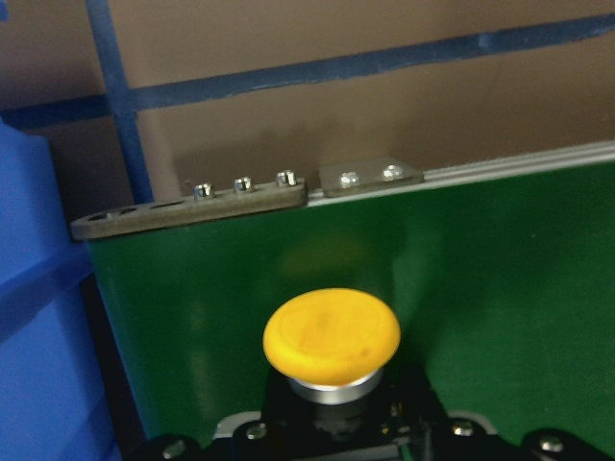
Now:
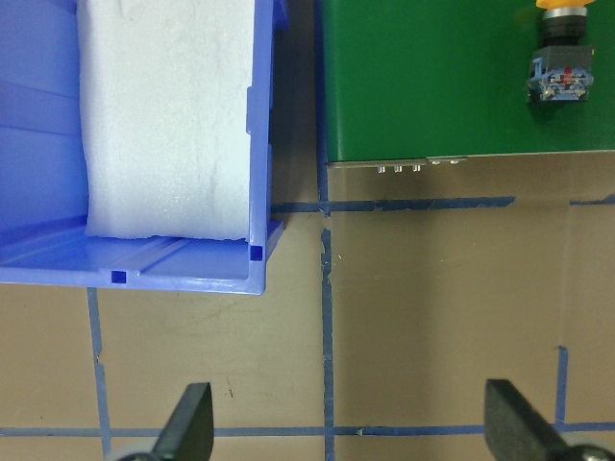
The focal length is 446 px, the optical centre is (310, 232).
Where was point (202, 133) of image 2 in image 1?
out of view
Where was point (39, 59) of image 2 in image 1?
out of view
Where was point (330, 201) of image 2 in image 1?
out of view
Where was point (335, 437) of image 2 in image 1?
out of view
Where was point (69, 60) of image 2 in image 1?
out of view
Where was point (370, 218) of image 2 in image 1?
out of view
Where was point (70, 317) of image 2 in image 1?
out of view
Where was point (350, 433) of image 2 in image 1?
out of view
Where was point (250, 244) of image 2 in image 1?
out of view
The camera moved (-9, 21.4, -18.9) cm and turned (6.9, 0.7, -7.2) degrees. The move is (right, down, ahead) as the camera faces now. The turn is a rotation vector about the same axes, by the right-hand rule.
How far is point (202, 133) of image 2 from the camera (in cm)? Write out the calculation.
Same point in image 1: out of view, so can't triangulate
Estimated depth ≈ 39.7 cm
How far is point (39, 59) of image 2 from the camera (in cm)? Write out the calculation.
Same point in image 1: out of view, so can't triangulate
Estimated depth ≈ 35.0 cm
